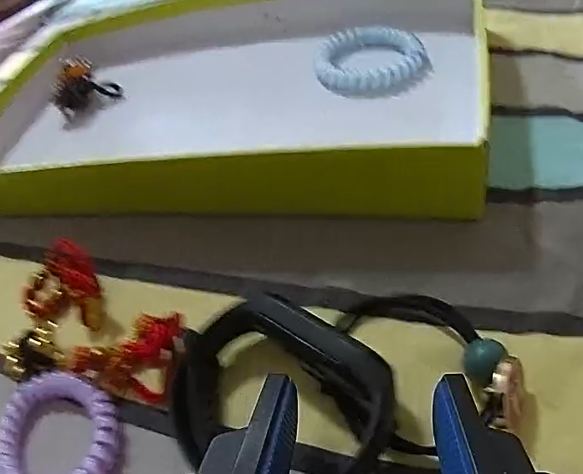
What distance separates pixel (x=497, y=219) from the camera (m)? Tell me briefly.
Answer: Pixel (x=497, y=219) sits about 0.163 meters away.
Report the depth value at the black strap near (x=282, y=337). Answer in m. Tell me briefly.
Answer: Roughly 0.138 meters.
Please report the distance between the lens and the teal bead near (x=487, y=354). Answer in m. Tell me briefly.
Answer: Roughly 0.127 meters.
